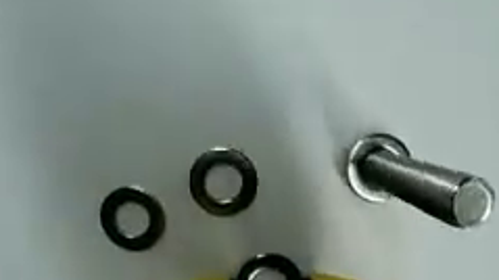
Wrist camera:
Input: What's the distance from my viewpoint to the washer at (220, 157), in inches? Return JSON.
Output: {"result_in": 4.9}
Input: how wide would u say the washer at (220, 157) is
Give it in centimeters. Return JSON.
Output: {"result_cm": 1.9}
